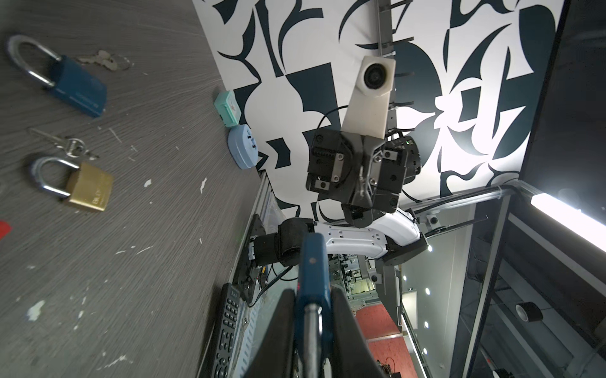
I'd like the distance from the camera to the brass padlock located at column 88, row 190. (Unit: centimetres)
It's roughly 18.2 cm from the lens.
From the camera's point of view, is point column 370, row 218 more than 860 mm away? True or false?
False.
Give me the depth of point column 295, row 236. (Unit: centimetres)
43.6 cm, roughly.
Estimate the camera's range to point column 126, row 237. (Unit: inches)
Estimated at 8.5 in.
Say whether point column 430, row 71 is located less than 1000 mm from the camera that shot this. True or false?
True.
